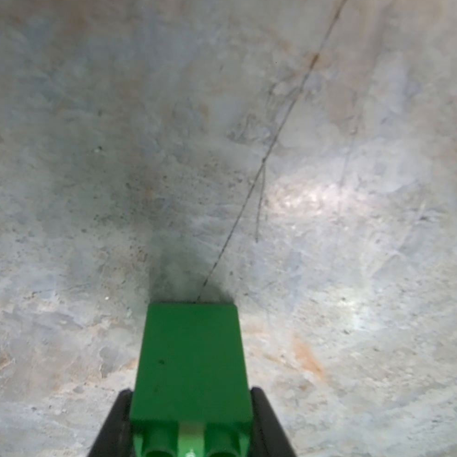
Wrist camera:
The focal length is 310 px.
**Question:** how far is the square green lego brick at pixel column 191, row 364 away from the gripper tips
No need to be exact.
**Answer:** approximately 12 millimetres

